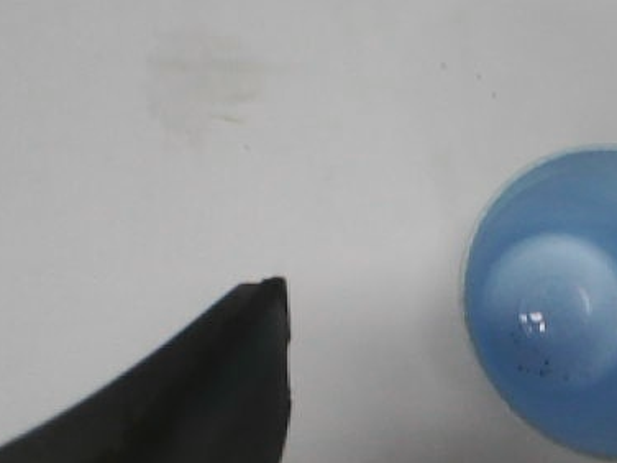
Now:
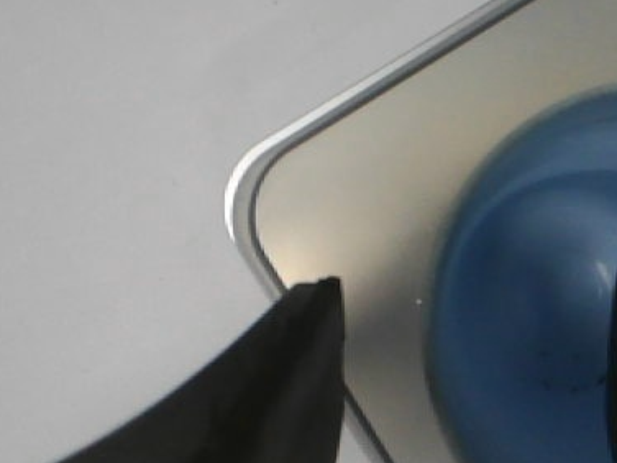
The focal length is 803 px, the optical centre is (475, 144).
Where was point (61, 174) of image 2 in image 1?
[608, 34]
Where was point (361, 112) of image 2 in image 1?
out of view
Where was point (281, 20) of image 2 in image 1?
out of view
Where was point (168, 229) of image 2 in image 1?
out of view
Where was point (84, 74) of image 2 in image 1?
out of view
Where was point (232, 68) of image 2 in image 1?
out of view
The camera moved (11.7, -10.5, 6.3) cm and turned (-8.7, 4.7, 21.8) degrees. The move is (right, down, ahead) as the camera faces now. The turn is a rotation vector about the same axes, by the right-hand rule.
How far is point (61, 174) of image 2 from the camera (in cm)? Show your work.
Match in image 1: (608, 34)
Lens distortion: small
Without the rotation = (608, 34) rotated by (8.7, -4.7, -21.8) degrees = (471, -120)
Shift in x = 471 − 61 = 410 px
Pixels from centre = 471 − 475 = -4 px
Depth = (focal length × move right − pixels from centre × move ahead) ÷ shift = (803 × 11.7 − (-4) × 6.3) ÷ 410 = (9395.1 − (-25.2)) ÷ 410 = 9420.3 ÷ 410 = 23.0 cm
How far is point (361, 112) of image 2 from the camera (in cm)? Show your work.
Match in image 1: out of view, so can't triangulate
Depth by eye ≈ 20.4 cm
